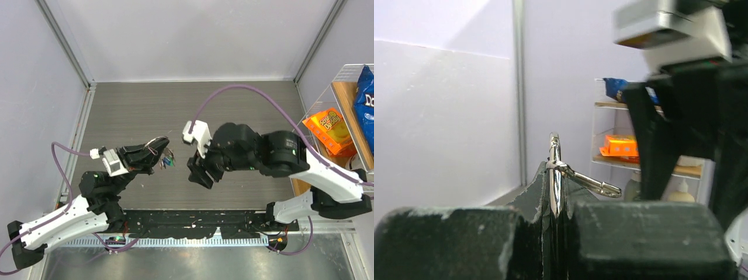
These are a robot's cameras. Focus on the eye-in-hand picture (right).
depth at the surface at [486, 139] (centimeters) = 90.1
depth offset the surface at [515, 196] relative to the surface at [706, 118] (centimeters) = 80.1
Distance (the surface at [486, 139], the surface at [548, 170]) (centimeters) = 82.7
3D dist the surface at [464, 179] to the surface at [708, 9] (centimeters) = 85.3
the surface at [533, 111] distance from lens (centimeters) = 100.4
